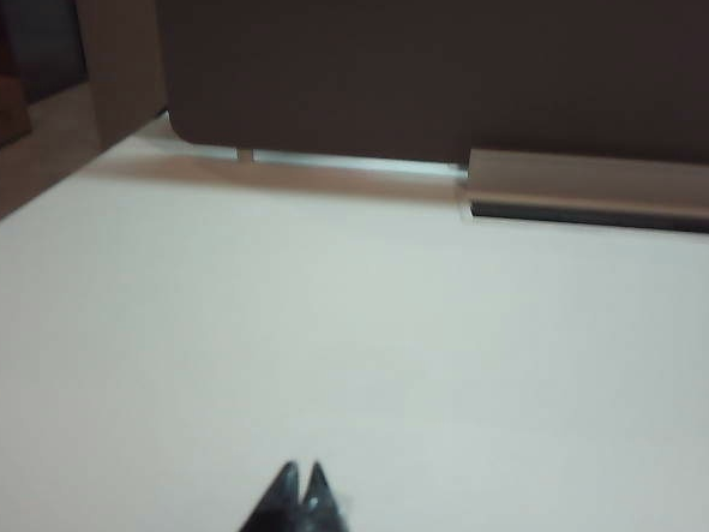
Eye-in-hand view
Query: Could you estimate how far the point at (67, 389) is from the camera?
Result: ~0.375 m
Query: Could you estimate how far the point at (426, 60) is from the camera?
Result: ~0.701 m
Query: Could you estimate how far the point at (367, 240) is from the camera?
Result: ~0.597 m
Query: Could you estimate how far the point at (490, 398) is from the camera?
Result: ~0.386 m
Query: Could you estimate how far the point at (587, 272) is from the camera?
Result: ~0.558 m
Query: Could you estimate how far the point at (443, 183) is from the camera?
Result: ~0.767 m
